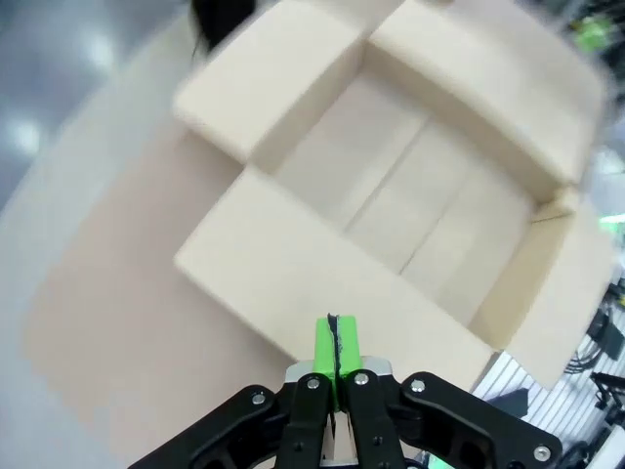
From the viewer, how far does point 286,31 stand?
15.14 inches

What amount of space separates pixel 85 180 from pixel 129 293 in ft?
4.08

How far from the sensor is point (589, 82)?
0.53m

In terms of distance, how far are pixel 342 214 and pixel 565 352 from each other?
1.163 feet

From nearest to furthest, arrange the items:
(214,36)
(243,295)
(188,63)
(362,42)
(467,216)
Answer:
(243,295) → (362,42) → (467,216) → (214,36) → (188,63)

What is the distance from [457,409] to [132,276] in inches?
18.32

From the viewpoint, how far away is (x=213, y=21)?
115.2 cm

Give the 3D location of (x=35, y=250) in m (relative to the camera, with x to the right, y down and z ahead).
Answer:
(-1.304, 0.057, 1.319)

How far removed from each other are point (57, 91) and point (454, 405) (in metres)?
2.09

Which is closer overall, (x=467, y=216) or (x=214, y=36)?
(x=467, y=216)

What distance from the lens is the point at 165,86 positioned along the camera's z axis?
1423 millimetres

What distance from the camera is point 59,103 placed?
1.41 metres

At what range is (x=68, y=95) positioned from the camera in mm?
1415

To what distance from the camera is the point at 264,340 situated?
445 mm

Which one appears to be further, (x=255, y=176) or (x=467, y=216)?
(x=467, y=216)

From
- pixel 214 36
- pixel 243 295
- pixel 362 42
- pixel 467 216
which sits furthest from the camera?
pixel 214 36

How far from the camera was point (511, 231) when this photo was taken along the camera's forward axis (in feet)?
1.54

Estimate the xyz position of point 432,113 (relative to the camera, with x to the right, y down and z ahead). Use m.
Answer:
(0.182, -0.187, 0.488)

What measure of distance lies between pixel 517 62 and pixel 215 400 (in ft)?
2.11

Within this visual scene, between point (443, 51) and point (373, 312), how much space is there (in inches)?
13.73

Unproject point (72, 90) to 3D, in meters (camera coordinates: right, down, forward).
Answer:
(-1.226, -0.763, 1.418)

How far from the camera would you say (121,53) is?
56.87 inches

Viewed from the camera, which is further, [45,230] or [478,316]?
[45,230]
